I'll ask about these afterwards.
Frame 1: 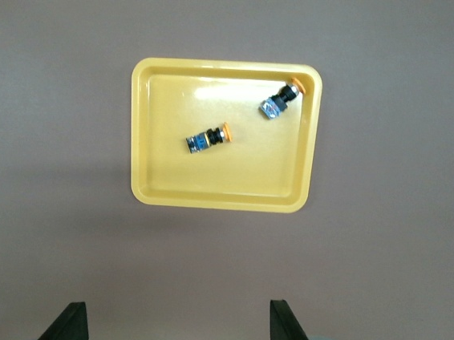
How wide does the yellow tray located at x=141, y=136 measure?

~13.1 in

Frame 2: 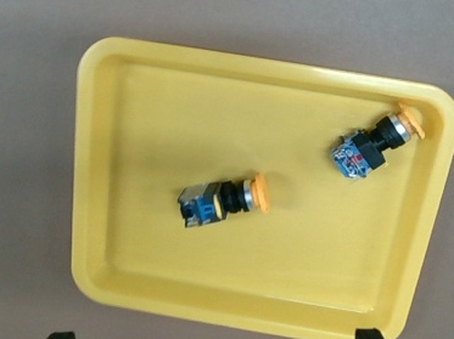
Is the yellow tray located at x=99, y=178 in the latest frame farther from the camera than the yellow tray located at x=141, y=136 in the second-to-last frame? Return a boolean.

false

